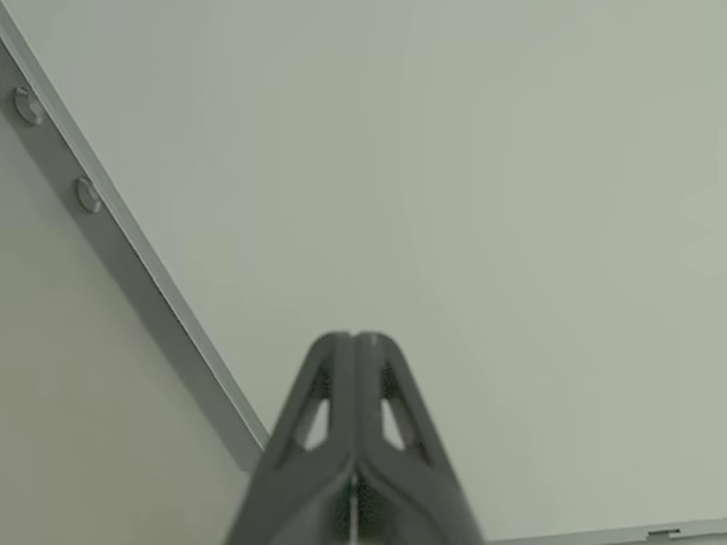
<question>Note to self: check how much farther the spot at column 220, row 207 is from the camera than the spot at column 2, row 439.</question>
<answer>9.4 centimetres</answer>
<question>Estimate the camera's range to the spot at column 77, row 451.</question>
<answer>67.3 centimetres</answer>
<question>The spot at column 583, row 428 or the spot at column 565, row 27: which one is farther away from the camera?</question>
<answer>The spot at column 583, row 428</answer>
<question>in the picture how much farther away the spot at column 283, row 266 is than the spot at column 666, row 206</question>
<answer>9.6 centimetres</answer>
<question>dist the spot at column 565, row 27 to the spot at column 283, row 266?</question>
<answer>32.9 centimetres</answer>
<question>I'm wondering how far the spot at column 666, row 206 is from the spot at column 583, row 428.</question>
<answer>26.7 centimetres</answer>
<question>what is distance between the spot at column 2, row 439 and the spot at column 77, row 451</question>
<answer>8.8 centimetres</answer>
